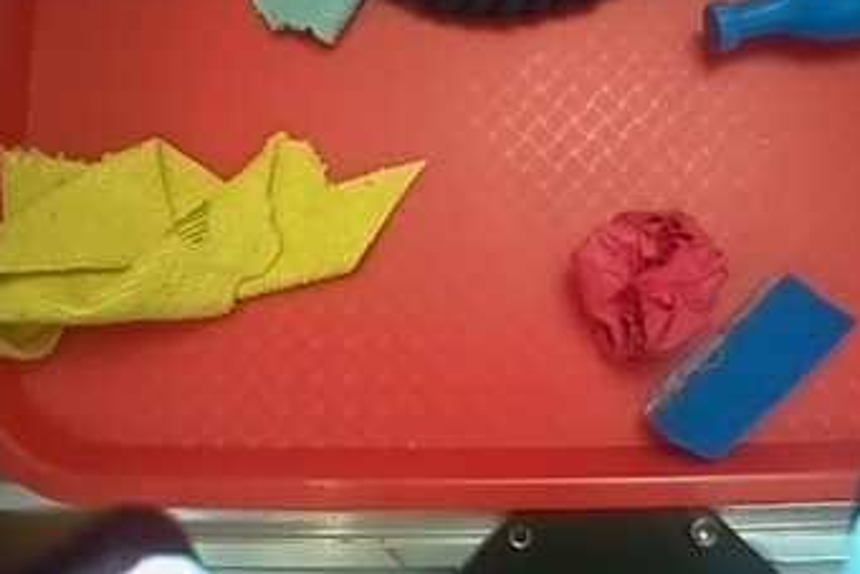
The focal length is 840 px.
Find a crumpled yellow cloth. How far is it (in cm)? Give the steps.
Pixel: (158, 236)
Edge pixels: (175, 151), (187, 320)
Apparent size = sqrt((187 - 175)**2 + (320 - 151)**2) = 169 px
True size ~ 5.8 cm
Distance = focal length * true size / apparent size = 840 * 5.8 / 169 = 28.8 cm
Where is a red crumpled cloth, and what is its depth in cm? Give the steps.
Pixel: (651, 279)
Edge pixels: (617, 213), (684, 347)
Apparent size = sqrt((684 - 617)**2 + (347 - 213)**2) = 150 px
True size ~ 4.7 cm
Distance = focal length * true size / apparent size = 840 * 4.7 / 150 = 26.3 cm
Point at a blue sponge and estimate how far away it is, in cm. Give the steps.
Pixel: (752, 367)
Edge pixels: (671, 443), (822, 297)
Apparent size = sqrt((822 - 671)**2 + (443 - 297)**2) = 210 px
True size ~ 6.9 cm
Distance = focal length * true size / apparent size = 840 * 6.9 / 210 = 27.6 cm
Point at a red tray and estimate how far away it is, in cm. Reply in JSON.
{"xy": [537, 112], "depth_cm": 30.0}
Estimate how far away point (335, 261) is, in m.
0.286
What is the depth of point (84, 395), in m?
0.284
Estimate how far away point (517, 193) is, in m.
0.297
